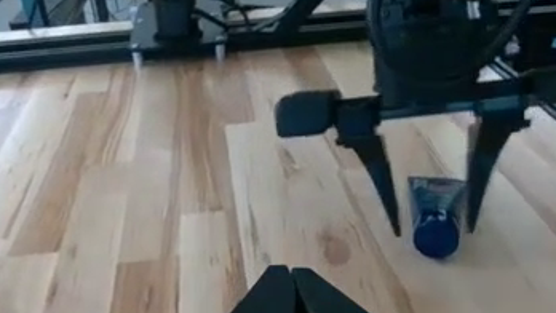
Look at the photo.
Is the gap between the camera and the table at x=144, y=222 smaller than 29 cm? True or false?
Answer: false
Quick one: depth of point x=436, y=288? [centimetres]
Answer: 32.9
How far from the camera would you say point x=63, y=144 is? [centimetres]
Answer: 50.0
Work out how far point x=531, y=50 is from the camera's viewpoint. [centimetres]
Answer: 74.9
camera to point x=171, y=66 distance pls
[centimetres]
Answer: 66.5
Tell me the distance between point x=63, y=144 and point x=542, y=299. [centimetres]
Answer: 42.7
